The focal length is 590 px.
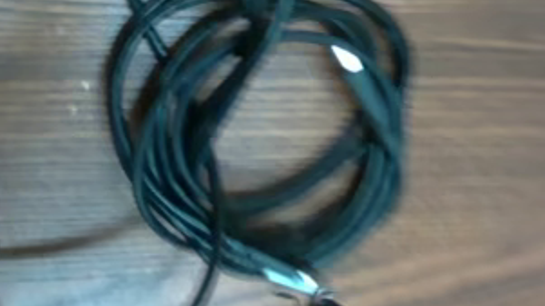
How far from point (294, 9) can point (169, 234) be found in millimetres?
101

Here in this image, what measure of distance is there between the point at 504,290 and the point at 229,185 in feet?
0.472

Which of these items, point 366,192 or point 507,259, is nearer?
point 366,192

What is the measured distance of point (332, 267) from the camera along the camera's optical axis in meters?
0.267

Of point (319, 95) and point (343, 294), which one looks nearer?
point (319, 95)

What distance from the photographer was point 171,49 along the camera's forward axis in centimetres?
22.2

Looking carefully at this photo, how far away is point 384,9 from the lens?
243 mm

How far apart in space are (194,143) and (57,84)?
57mm

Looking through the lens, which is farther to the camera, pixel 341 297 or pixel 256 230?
pixel 341 297

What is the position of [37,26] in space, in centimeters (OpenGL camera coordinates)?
(-8.6, 4.7, -20.4)

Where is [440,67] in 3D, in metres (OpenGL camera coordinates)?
(0.069, 0.036, -0.261)

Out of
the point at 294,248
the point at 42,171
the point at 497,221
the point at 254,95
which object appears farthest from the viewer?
the point at 497,221

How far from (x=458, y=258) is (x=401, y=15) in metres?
0.113

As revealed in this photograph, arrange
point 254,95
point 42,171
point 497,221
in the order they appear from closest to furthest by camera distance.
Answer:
1. point 42,171
2. point 254,95
3. point 497,221

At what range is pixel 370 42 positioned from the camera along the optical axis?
0.805 feet

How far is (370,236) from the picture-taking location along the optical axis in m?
0.270

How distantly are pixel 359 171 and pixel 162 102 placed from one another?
9.2 cm

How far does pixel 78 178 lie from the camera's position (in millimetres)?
222

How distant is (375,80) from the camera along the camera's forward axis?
0.799ft

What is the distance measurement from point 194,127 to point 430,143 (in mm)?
104

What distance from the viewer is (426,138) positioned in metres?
0.267

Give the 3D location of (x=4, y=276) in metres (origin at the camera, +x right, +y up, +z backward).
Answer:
(-0.106, -0.049, -0.222)

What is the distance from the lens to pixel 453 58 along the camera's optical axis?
262 mm
